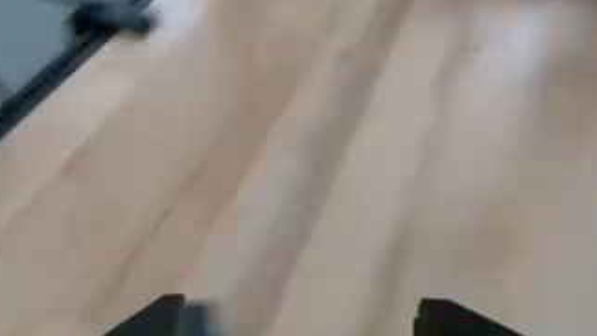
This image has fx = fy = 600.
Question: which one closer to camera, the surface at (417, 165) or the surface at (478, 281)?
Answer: The surface at (478, 281).

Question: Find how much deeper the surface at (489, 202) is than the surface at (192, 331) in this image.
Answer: 8.5 cm.

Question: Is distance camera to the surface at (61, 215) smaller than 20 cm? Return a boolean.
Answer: False

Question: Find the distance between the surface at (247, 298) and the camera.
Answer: 26.6 cm.

